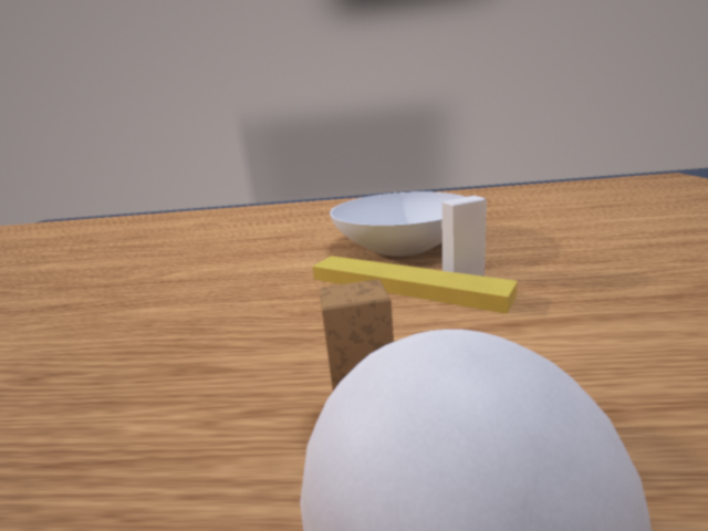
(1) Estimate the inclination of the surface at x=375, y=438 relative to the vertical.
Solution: around 54 deg
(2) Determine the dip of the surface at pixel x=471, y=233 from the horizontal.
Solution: around 90 deg
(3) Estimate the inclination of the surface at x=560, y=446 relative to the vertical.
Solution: around 53 deg
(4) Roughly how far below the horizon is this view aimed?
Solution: around 21 deg
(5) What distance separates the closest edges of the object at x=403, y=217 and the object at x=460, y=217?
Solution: around 2.2 cm
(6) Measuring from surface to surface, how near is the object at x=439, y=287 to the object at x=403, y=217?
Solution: around 1.9 cm
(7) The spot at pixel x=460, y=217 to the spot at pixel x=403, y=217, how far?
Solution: around 14.9 cm
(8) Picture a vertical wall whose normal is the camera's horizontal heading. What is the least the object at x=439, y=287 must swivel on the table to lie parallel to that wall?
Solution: around 33 deg
